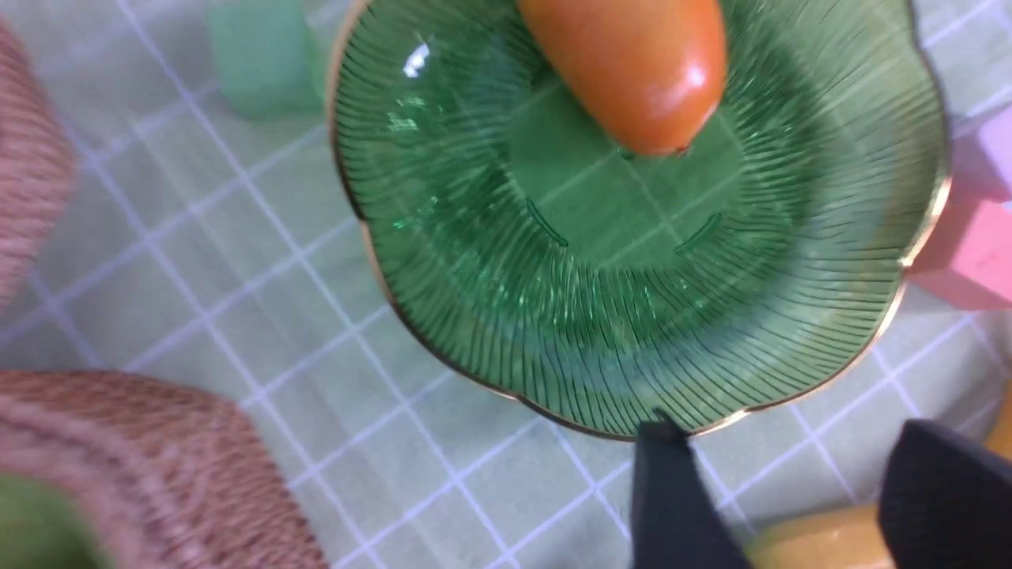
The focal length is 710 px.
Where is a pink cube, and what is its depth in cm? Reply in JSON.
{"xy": [961, 269], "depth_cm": 30.0}
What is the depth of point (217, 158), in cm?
31.3
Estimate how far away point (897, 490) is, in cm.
11.4
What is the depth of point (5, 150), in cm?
22.7
